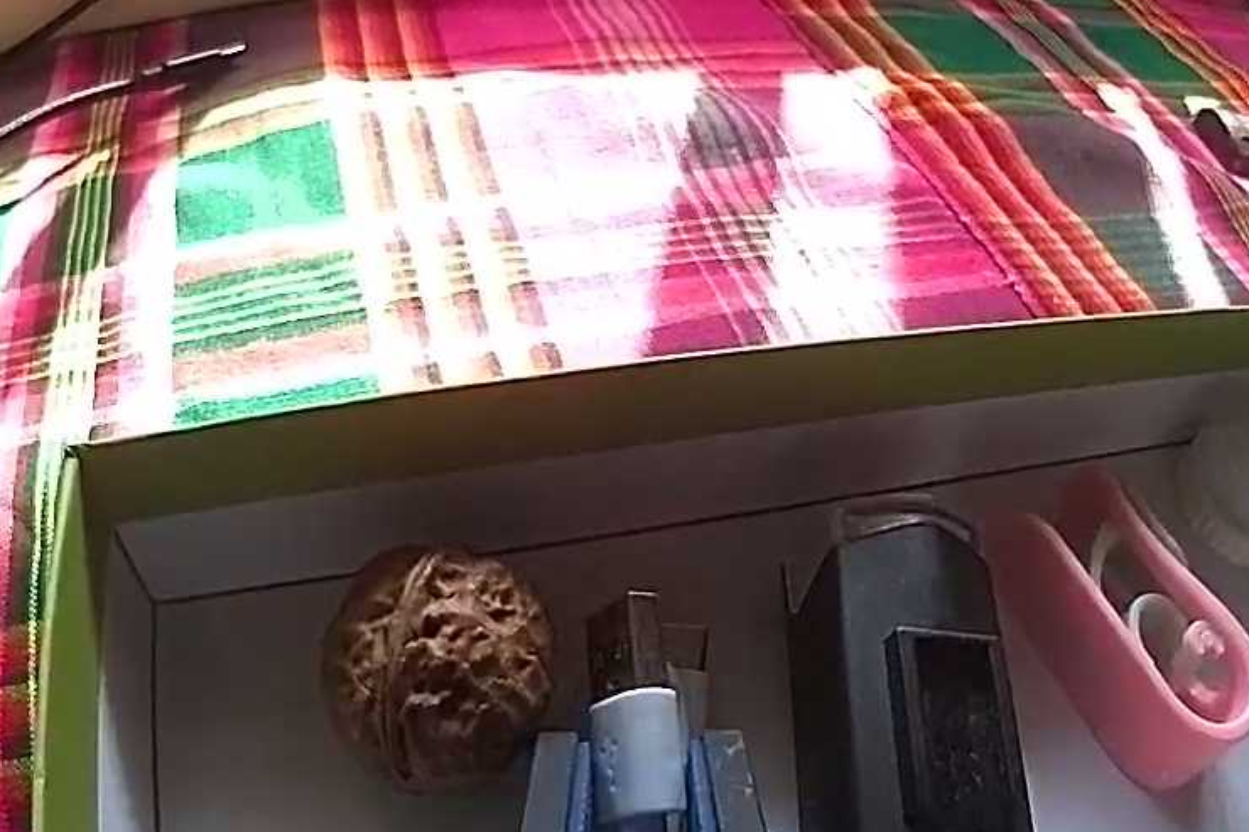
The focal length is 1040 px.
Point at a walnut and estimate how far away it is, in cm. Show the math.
Location: (437, 670)
Opposite edges: (437, 547), (437, 788)
Apparent size = 788 - 547 = 241 px
Actual size ≈ 2.8 cm
Depth = focal length * actual size / apparent size = 1040 * 2.8 / 241 = 12.1 cm
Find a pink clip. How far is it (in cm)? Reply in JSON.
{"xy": [1135, 637], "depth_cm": 13.0}
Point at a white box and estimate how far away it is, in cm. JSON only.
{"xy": [721, 380], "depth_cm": 13.2}
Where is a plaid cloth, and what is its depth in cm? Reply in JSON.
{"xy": [637, 161], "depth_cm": 21.3}
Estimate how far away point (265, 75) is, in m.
0.227
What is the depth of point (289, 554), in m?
0.137
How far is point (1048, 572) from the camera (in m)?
0.140
